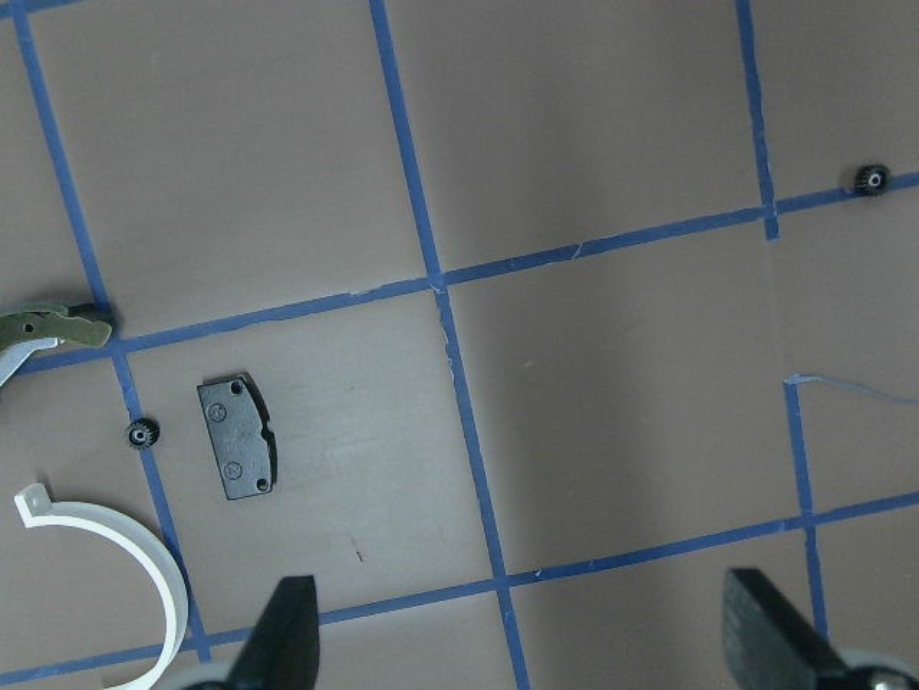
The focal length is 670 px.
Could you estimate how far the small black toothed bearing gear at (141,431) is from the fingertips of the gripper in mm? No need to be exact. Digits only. 409
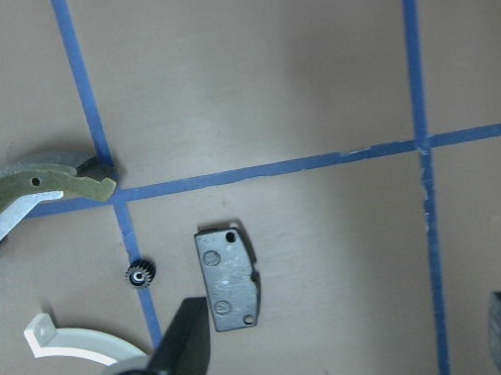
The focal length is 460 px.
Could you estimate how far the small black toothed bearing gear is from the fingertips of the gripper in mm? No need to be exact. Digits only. 255
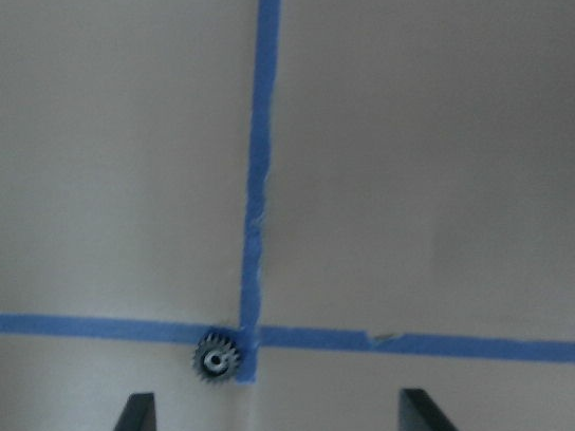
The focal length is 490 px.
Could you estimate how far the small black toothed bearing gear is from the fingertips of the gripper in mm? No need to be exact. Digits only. 81
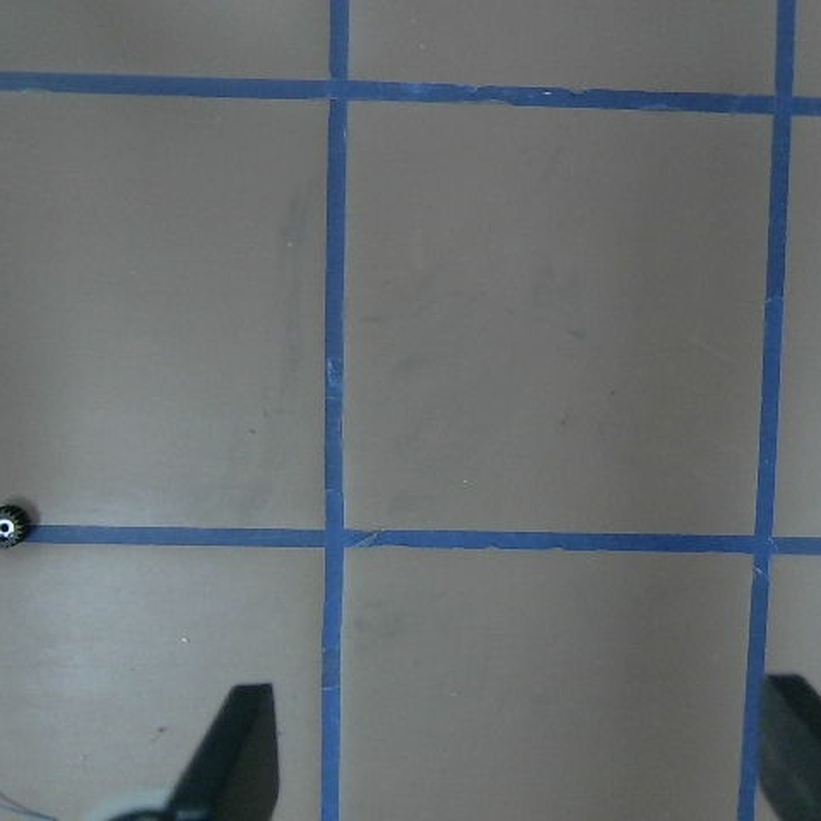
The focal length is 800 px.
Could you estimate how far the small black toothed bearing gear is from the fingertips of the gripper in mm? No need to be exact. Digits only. 363
